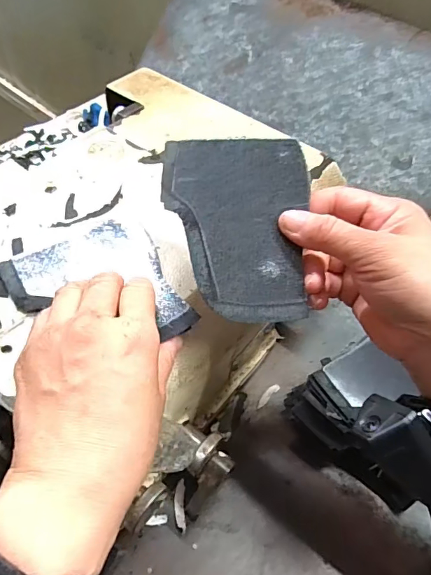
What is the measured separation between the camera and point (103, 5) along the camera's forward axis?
2.432 feet

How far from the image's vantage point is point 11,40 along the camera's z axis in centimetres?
100.0

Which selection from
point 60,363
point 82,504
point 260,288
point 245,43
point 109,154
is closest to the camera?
point 82,504

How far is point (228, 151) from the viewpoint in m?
0.270

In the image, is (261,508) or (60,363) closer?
(60,363)

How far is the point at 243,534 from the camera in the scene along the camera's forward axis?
1.113ft

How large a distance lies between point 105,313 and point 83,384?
38 millimetres

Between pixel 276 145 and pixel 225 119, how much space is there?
0.608 feet

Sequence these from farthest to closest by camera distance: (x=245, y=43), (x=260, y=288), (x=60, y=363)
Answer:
(x=245, y=43) > (x=260, y=288) > (x=60, y=363)

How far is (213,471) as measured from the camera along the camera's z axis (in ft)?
1.036

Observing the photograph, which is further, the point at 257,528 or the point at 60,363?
the point at 257,528

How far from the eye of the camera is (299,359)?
0.433 meters

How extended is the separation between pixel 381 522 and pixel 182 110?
40.1cm

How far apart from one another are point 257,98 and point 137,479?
0.474 metres

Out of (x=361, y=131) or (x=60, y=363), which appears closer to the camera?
(x=60, y=363)

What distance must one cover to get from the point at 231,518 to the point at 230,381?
108 mm

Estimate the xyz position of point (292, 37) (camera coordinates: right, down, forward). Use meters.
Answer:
(0.090, -0.294, 0.518)

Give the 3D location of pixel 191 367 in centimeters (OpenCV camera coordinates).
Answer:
(-1.7, 5.6, 30.6)

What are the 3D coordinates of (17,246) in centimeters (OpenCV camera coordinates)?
(-14.1, -2.9, 31.2)

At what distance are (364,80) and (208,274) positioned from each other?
0.359 metres

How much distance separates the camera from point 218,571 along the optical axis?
1.065 feet

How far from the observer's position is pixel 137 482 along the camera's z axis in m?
0.194

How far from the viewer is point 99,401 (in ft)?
0.626
